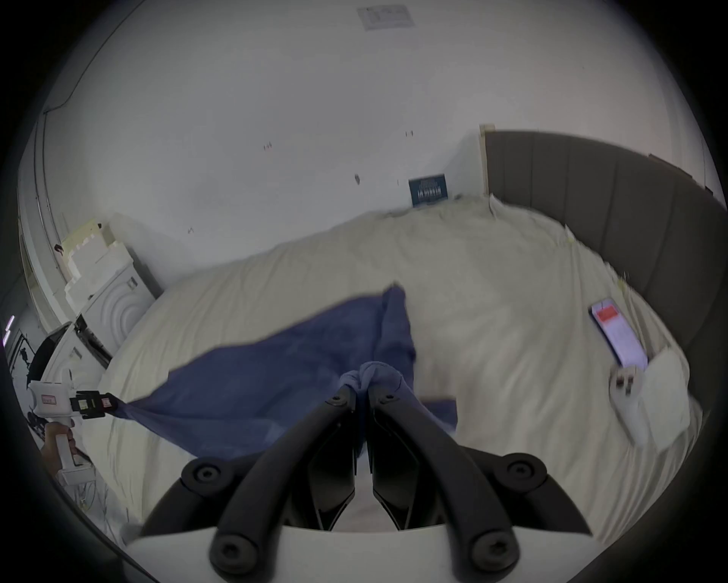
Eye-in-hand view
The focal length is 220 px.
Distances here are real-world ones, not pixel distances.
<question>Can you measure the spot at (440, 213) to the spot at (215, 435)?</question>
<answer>around 89.2 centimeters</answer>
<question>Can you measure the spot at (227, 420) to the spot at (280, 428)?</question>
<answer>around 11.6 centimeters</answer>
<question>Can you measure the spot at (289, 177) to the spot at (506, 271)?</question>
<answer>around 91.6 centimeters</answer>
